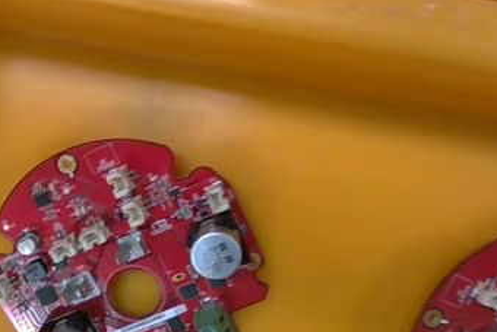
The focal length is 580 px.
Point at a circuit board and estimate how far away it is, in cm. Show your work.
Pixel: (69, 231)
Edges: (13, 245), (265, 287)
Size in the image = sqrt((265 - 13)**2 + (287 - 245)**2) = 255 px
Actual size ~ 8.6 cm
Depth = focal length * actual size / size in the image = 580 * 8.6 / 255 = 19.6 cm
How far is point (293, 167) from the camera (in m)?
0.195
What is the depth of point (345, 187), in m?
0.195
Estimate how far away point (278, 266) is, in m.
0.201
